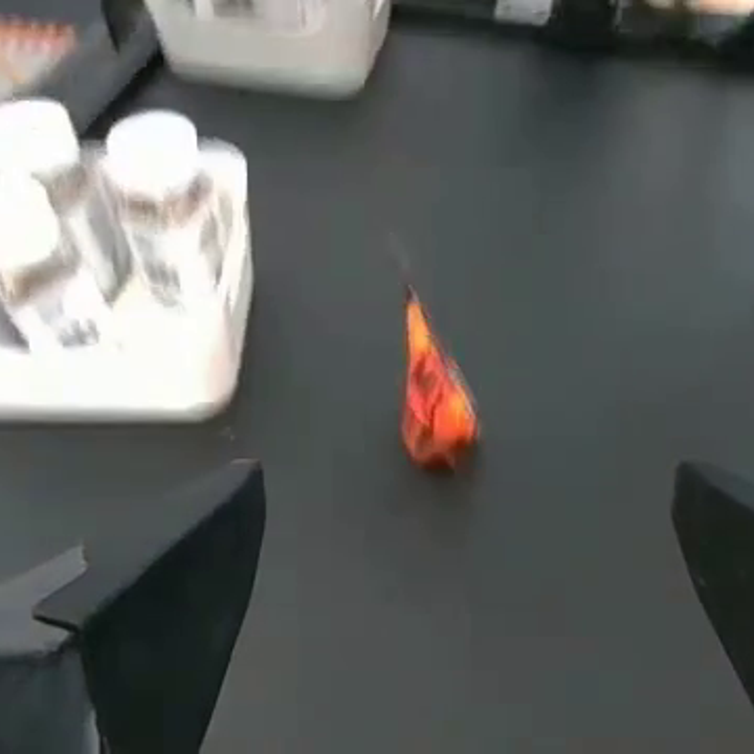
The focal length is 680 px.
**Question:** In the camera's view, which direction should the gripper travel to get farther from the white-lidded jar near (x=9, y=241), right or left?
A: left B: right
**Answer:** B

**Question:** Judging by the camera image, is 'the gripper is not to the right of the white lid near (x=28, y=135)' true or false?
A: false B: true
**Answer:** A

